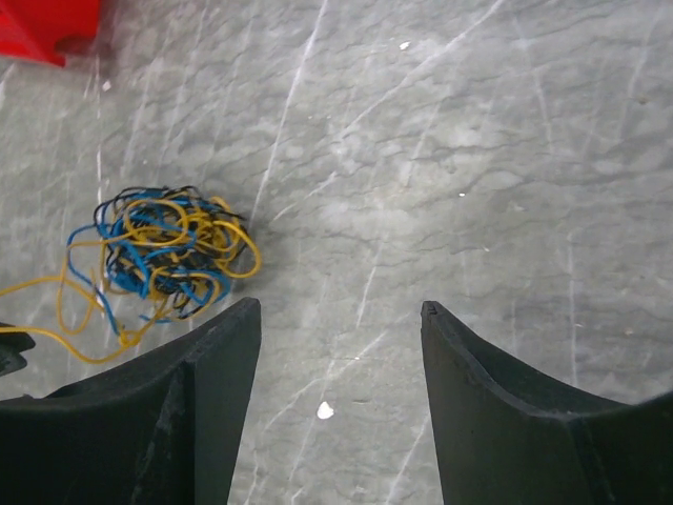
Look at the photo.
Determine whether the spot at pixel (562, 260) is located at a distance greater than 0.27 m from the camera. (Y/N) N
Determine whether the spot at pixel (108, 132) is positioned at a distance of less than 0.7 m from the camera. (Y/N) Y
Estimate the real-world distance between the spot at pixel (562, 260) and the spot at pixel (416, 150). 0.077 m
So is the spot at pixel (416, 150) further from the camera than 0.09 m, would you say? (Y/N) Y
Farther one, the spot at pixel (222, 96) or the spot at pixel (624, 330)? the spot at pixel (222, 96)
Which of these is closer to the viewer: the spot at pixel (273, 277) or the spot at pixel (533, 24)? the spot at pixel (533, 24)
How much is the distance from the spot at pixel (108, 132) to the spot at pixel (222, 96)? 0.096 m
